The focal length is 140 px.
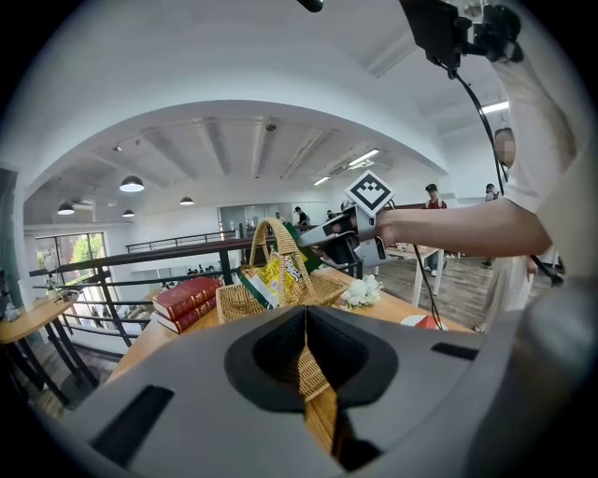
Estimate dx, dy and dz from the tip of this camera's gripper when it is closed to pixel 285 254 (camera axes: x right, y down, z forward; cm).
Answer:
(-2.7, -3.4, 6.0)

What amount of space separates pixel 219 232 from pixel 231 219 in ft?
2.367

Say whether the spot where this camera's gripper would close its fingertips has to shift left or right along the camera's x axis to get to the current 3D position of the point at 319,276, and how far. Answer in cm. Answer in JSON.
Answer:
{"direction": "right", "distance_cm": 2.8}

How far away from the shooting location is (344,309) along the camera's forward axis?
467mm

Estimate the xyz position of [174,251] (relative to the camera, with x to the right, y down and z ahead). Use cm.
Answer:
(-91.5, 9.5, 81.5)

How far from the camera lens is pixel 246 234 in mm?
5690

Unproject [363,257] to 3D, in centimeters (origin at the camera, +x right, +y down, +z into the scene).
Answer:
(10.6, 3.2, 23.2)

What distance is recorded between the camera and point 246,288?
26.9 cm

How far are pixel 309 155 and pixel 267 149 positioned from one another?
135.0 cm

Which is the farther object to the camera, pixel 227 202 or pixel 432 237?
pixel 227 202

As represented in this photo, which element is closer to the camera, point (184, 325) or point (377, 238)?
point (377, 238)

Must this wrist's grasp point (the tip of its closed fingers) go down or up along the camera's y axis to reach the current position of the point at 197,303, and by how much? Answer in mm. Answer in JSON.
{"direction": "down", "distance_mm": 198}

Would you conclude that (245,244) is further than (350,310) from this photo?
Yes

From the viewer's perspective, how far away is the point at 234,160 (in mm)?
4189

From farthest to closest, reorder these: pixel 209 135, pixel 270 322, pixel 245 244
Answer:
pixel 209 135
pixel 245 244
pixel 270 322

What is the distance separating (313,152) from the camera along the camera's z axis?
4052mm

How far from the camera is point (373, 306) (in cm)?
47.3

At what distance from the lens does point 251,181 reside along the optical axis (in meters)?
5.444

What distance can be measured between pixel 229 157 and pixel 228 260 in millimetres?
4517

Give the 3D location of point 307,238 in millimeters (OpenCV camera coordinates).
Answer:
(12, 0, 265)

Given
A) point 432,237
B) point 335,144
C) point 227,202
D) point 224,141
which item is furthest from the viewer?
point 227,202

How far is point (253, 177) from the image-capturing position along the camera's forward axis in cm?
544.0

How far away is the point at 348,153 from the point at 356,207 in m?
4.838

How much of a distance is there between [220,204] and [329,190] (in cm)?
450.6

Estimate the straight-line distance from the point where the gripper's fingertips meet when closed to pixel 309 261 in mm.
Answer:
184

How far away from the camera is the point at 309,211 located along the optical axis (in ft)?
19.526

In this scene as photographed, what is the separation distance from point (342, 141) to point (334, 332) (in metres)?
4.523
